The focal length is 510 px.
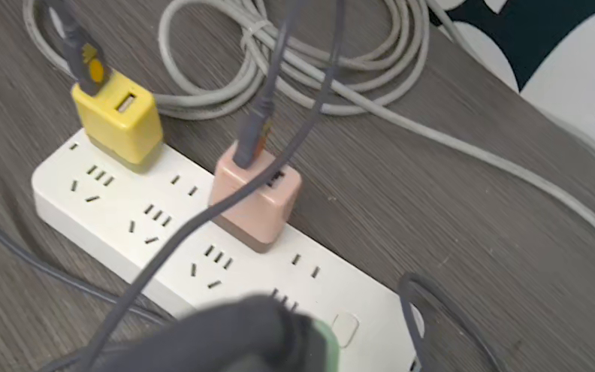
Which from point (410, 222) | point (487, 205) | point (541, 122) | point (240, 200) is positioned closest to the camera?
point (240, 200)

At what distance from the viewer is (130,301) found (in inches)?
9.33

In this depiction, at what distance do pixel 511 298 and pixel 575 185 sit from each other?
12.4 centimetres

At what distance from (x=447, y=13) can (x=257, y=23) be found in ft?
0.696

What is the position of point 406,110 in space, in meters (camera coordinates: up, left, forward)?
(0.054, -0.084, 0.416)

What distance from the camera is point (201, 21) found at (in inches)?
16.60

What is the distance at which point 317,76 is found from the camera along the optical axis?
0.391m

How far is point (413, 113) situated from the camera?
41.5 centimetres

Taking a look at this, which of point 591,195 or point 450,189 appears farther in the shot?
point 591,195

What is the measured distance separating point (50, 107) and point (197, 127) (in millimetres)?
102

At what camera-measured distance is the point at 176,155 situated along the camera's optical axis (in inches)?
11.94

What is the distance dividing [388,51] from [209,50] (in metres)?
0.153

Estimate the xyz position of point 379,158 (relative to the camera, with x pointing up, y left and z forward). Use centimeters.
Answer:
(1.8, -5.7, 38.0)

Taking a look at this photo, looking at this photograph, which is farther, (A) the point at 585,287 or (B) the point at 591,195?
(B) the point at 591,195

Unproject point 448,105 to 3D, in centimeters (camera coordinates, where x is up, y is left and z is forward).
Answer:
(5.9, -12.0, 43.1)

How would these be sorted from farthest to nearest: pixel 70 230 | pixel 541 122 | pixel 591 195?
pixel 541 122
pixel 591 195
pixel 70 230

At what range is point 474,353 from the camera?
12.08 inches

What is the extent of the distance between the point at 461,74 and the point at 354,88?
11.3 centimetres

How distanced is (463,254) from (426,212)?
3.6cm

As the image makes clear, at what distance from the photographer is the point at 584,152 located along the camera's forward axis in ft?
1.431

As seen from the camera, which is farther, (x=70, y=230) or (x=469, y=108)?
(x=469, y=108)

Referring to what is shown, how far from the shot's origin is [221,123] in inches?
14.35

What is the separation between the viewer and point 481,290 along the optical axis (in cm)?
33.4
